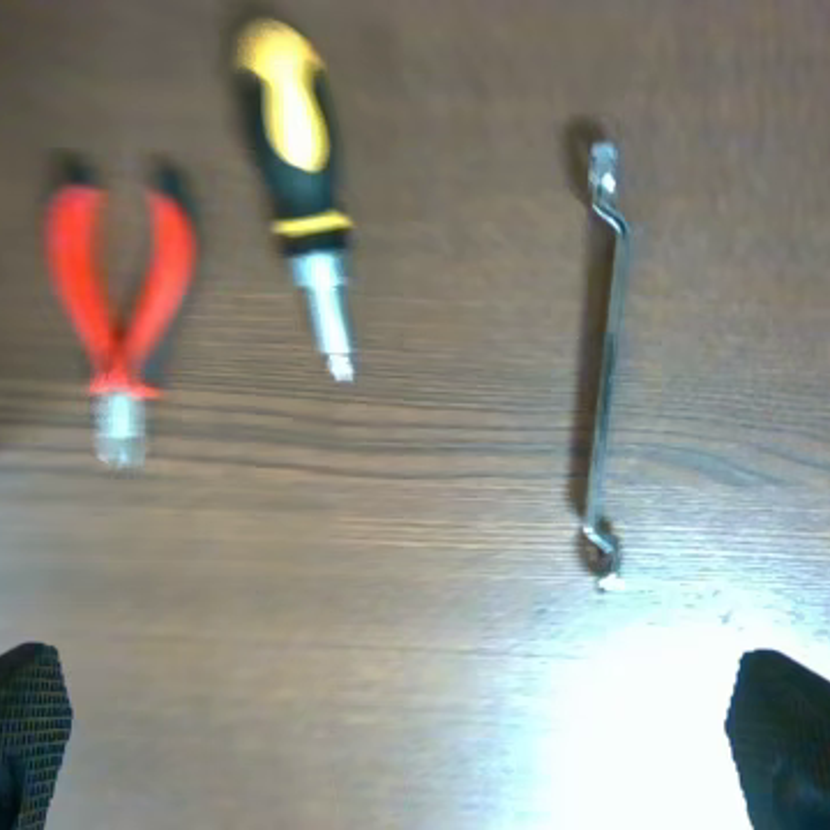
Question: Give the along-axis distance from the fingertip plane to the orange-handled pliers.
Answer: 19.5 cm forward.

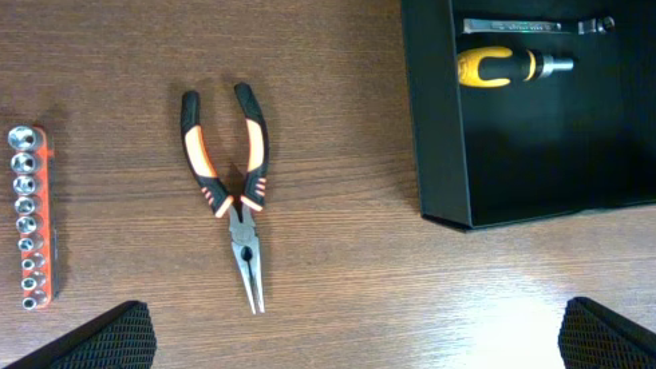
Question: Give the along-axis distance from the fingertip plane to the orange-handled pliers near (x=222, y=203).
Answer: 18.9 cm forward.

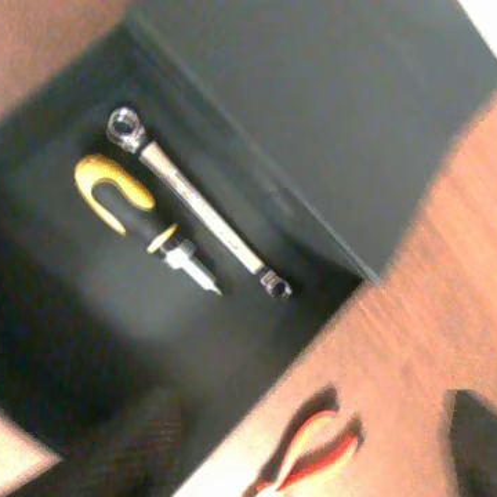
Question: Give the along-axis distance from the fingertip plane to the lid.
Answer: 26.3 cm forward.

